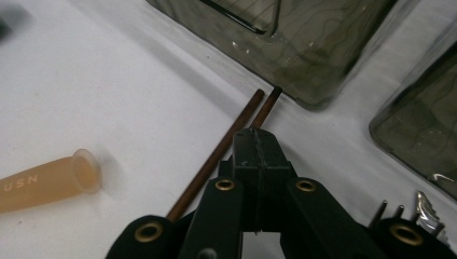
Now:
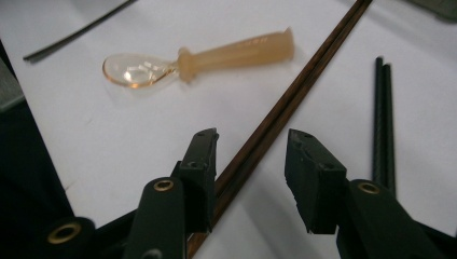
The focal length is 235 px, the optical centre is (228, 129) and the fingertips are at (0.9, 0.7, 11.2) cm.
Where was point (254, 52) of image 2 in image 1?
[28, 195]
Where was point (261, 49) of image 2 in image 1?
[33, 191]
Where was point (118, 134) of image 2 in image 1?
out of view
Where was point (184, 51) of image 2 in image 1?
out of view
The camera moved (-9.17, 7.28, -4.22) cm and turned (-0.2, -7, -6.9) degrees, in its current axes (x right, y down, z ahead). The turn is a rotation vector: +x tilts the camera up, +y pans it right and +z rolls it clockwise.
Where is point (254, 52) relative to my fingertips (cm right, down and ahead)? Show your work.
In image 1: (28, 195)
Lens distortion: small
Corrected for the turn = (28, 195) rotated by (0.2, 7, 6.9) degrees = (68, 168)
Disparity in x = 68 - 254 = -186 px
Pixels from centre = 68 - 228 = -160 px
Depth = (focal length * move right - pixels from centre * move ahead) / disparity = (235 * (-9.17) - (-160) * (-4.22)) / (-186) = (-2154.95 - 675.2) / (-186) = -2830.15 / (-186) = 15.2 cm
Right of the camera = (x - centre x) * depth / focal length = (254 - 228) * 15.2 / 235 = 1.7 cm
Down from the camera = (y - centre y) * depth / focal length = (52 - 129) * 15.2 / 235 = -5.0 cm
From the fingertips = (right, down, depth) - fingertips = (1.7, -5.0, 15.2) - (0.9, 0.7, 11.2) = (0.8, -5.7, 4.0) cm
Between the fingers? no
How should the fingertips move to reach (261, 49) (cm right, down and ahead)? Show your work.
In image 1: (33, 191)
Lens distortion: small
Corrected for the turn = (33, 191) rotated by (0.2, 7, 6.9) degrees = (72, 165)
Disparity in x = 72 - 261 = -189 px
Pixels from centre = 72 - 228 = -156 px
Depth = (focal length * move right - pixels from centre * move ahead) / disparity = (235 * (-9.17) - (-156) * (-4.22)) / (-189) = (-2154.95 - 658.32) / (-189) = -2813.27 / (-189) = 14.9 cm
Right of the camera = (x - centre x) * depth / focal length = (261 - 228) * 14.9 / 235 = 2.1 cm
Down from the camera = (y - centre y) * depth / focal length = (49 - 129) * 14.9 / 235 = -5.1 cm
From the fingertips = (right, down, depth) - fingertips = (2.1, -5.1, 14.9) - (0.9, 0.7, 11.2) = (1.2, -5.8, 3.7) cm
Between the fingers? no
